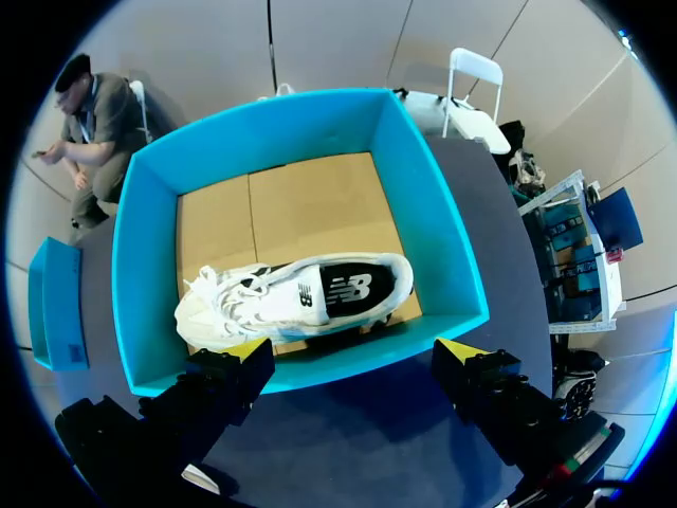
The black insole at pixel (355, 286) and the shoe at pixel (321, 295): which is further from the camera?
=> the black insole
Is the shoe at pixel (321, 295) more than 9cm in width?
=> no
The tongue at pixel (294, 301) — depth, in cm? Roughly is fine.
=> about 19cm
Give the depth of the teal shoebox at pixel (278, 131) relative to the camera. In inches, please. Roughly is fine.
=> about 10in
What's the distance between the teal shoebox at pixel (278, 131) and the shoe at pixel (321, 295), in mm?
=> about 229mm
